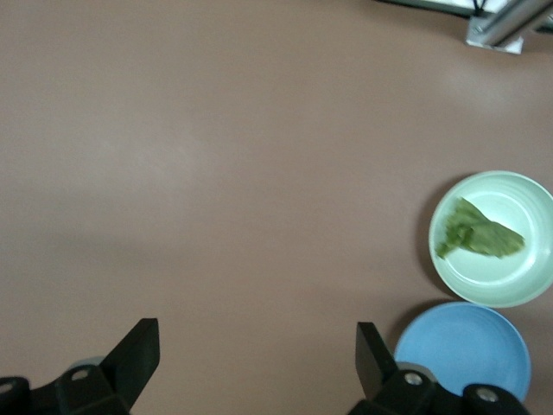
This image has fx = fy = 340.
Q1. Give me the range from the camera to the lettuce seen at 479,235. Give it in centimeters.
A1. 47.6

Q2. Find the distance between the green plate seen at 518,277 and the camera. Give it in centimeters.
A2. 49.5

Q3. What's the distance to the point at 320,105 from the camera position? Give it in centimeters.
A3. 50.6

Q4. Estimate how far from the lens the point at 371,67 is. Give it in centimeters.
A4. 50.3

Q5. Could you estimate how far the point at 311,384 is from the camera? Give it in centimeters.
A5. 51.2

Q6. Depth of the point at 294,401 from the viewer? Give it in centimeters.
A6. 51.3

